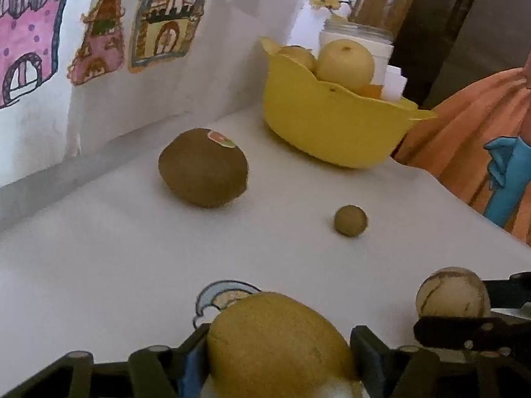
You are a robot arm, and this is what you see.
Input: If the arm drove the camera straight at either of the small brown round fruit near (350, 221) or the yellow lemon near (281, 361) at the same speed, which would leave more time to stop before impact?
[1] the small brown round fruit [2] the yellow lemon
Output: [1] the small brown round fruit
Input: A rangefinder aimed at the yellow lemon near (281, 361) accidentally measured the small brown round fruit near (350, 221) instead. Is the resulting reading for the yellow lemon near (281, 361) too low or too high?
[1] too high [2] too low
Output: [1] too high
Input: Drawing a vertical line through the small brown round fruit near (350, 221), how many of the sticker near (221, 139) and the small brown round fruit near (350, 221) lie strictly to its right in the picture: one or none?
[1] none [2] one
Output: [1] none
Input: With y measured downward from the top of the image, whose center has the higher y number, the sticker near (221, 139) or the small brown round fruit near (350, 221)?
[1] the sticker [2] the small brown round fruit
Output: [2] the small brown round fruit
Input: If a sideways scanning beam hits the sticker near (221, 139) after the small brown round fruit near (350, 221), is it travelling toward the left or right?
[1] right [2] left
Output: [2] left
